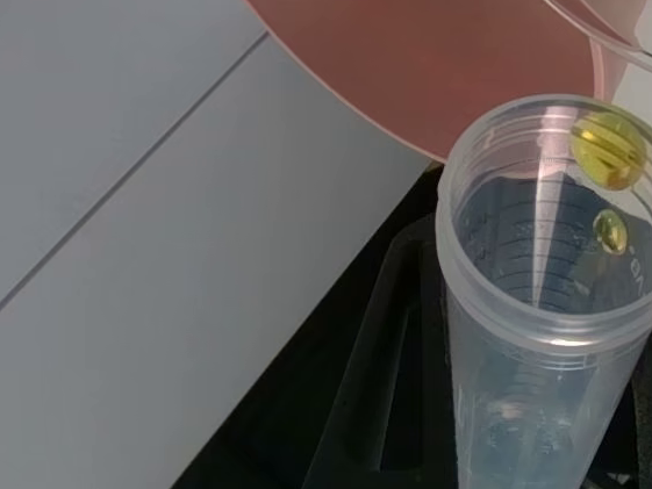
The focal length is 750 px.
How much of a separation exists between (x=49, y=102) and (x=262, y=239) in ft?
0.818

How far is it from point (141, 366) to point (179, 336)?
3.4cm

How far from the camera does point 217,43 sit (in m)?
0.407

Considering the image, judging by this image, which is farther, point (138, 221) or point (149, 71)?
point (138, 221)

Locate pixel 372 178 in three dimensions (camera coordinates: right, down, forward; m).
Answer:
(0.044, -0.060, 0.687)

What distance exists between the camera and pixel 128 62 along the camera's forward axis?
1.201 feet

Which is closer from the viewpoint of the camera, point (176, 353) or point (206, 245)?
point (206, 245)

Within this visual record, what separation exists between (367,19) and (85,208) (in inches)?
7.55

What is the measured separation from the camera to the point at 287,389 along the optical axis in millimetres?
1155

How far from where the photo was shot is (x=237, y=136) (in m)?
0.473

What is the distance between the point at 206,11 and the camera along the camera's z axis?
1.269 feet

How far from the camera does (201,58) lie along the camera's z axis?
1.326ft

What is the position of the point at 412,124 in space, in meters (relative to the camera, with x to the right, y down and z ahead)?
(0.031, -0.043, 0.268)

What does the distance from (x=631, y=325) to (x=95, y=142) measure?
32.9 centimetres

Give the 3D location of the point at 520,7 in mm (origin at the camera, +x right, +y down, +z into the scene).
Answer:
(67, -83, 255)

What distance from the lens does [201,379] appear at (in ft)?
2.062

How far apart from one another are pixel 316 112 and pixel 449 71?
0.896 feet

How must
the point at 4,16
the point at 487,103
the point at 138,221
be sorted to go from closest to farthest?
1. the point at 487,103
2. the point at 4,16
3. the point at 138,221

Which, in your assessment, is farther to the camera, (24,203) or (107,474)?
(107,474)

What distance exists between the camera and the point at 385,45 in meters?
0.276

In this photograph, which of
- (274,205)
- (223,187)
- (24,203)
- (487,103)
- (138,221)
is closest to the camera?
(487,103)

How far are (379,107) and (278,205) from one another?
29.7 centimetres

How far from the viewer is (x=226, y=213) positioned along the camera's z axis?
0.513m
